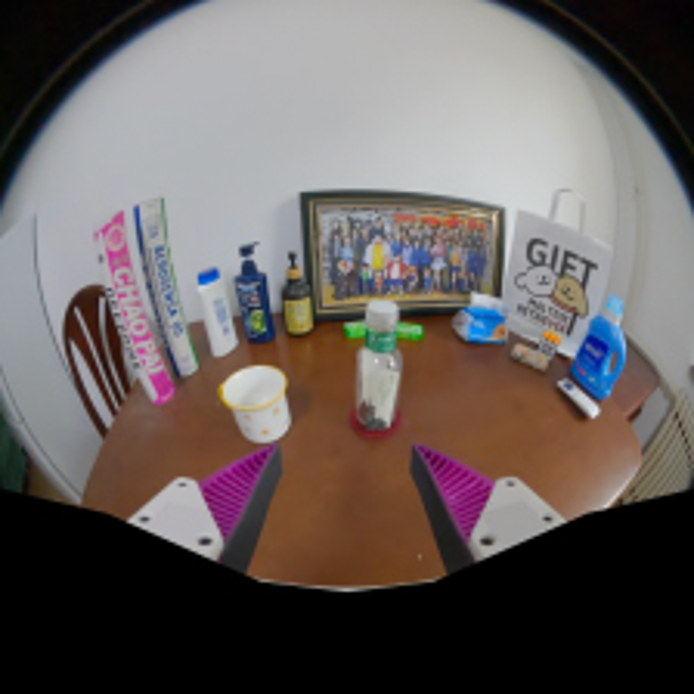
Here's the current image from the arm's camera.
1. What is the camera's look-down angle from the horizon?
34°
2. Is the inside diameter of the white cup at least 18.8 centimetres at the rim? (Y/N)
N
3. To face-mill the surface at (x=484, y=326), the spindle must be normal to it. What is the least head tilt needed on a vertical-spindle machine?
74°
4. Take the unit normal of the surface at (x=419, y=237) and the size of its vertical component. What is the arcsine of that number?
10°
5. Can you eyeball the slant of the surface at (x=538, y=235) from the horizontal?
88°
